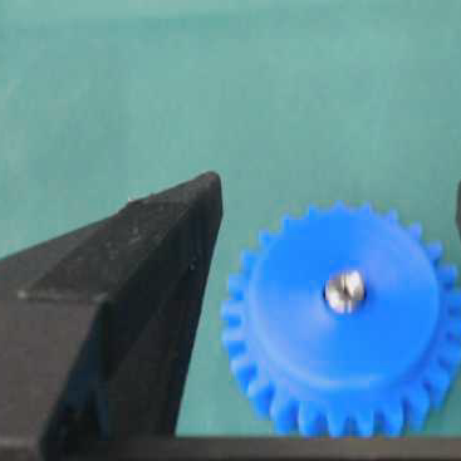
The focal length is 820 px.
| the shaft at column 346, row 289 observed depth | 0.25 m |
